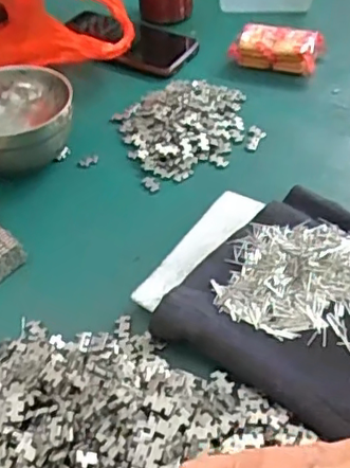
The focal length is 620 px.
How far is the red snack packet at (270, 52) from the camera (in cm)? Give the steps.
Edge pixels: (233, 41), (321, 54)
Actual size ≈ 9.5 cm
Size in the image = sqrt((321 - 233)^2 + (54 - 41)^2) = 89 px
Depth = focal length * actual size / size in the image = 620 * 9.5 / 89 = 66.2 cm
